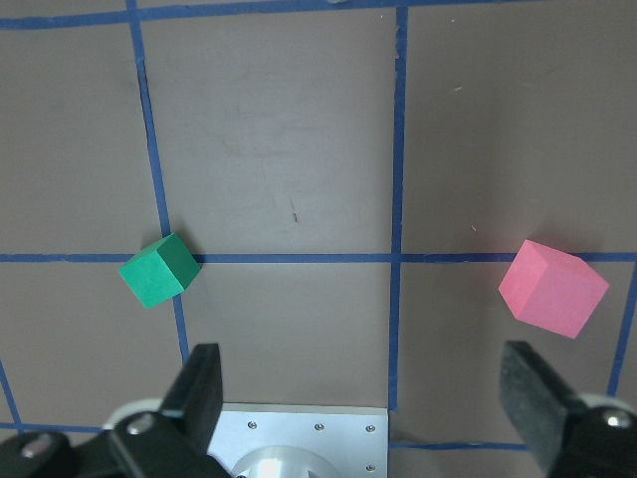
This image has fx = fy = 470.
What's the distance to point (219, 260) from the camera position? Depth: 49.1 cm.
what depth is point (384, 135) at Point (384, 135) sits about 43.3 cm away.
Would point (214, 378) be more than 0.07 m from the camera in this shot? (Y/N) Y.
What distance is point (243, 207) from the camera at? Its depth is about 46.9 cm.
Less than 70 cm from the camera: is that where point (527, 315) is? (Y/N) Y.
